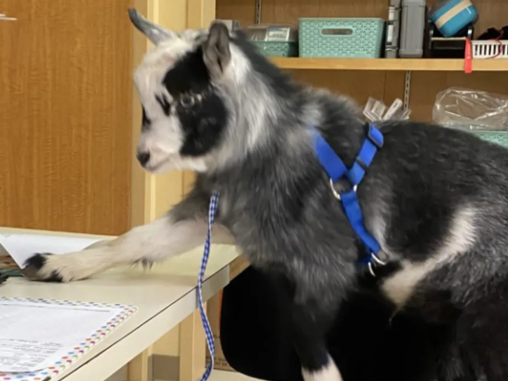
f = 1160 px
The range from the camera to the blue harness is 146 centimeters.
